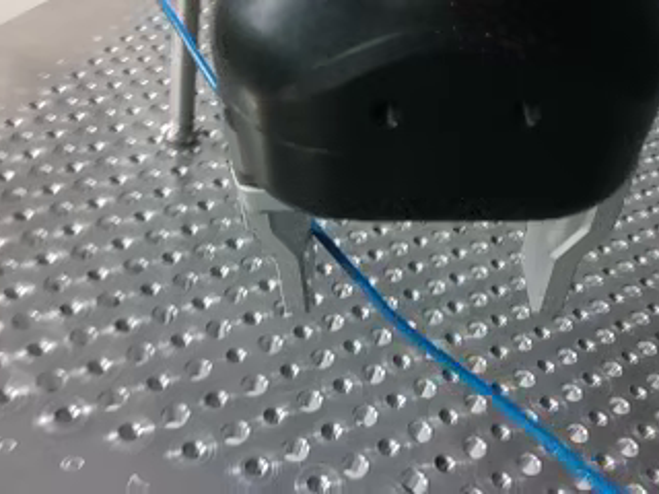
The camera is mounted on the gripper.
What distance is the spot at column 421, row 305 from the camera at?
26.7 cm from the camera.
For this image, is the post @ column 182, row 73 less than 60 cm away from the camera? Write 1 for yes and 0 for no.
1
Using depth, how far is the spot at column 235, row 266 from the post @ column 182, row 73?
Roughly 10.3 cm in a straight line.
